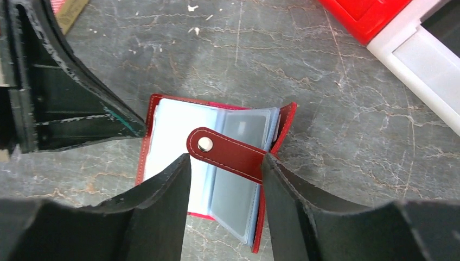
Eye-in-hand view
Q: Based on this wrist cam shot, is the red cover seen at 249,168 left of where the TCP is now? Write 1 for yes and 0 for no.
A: 0
